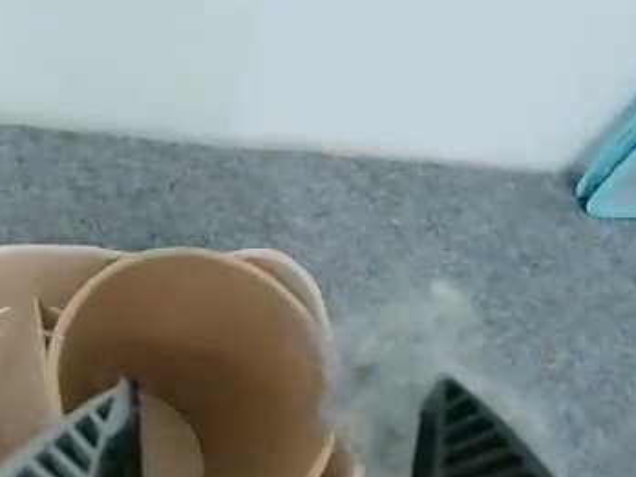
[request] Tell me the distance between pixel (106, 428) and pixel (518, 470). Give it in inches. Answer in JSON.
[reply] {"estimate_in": 2.2}
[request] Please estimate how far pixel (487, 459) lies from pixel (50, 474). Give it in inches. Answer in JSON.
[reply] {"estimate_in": 2.3}
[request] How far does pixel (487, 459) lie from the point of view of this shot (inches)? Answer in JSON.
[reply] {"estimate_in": 4.4}
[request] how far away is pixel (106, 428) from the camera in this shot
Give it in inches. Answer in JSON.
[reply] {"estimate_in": 4.5}
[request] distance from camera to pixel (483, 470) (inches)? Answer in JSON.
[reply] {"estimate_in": 4.4}
